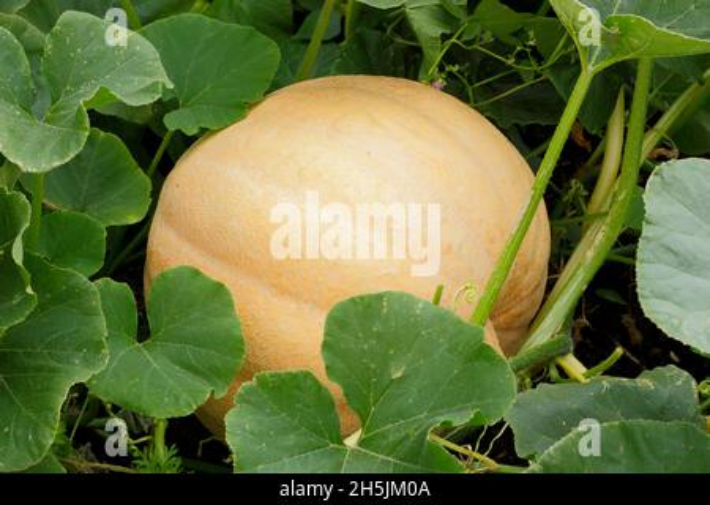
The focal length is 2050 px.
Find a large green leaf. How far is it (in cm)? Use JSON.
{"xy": [379, 387], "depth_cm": 185.8}
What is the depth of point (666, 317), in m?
1.823
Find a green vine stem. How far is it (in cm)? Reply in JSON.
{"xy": [600, 229], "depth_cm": 223.3}
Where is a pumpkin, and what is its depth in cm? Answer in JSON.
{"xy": [344, 180], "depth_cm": 205.7}
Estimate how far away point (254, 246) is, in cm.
206.4
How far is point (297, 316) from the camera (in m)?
2.052
